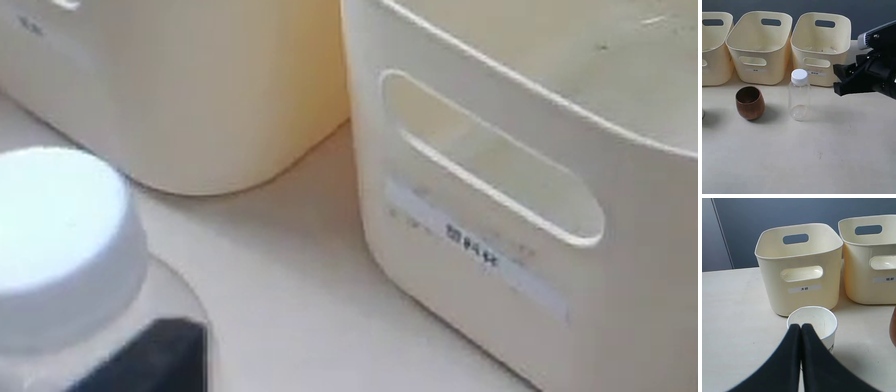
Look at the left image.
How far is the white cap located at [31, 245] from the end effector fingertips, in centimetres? 10.5
